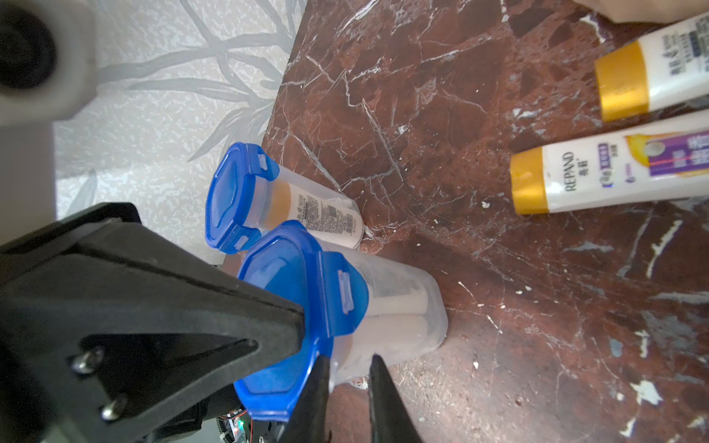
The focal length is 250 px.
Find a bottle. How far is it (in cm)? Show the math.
Location: (602, 162)
Edges: (607, 133), (618, 203)
Size in the image = √((618 - 607)² + (203 - 133)²) = 71 px
Real size ≈ 3.8 cm
Depth = focal length × real size / size in the image = 250 × 3.8 / 71 = 13.4 cm
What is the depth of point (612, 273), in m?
0.146
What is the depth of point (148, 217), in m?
0.519
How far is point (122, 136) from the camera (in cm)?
45.9
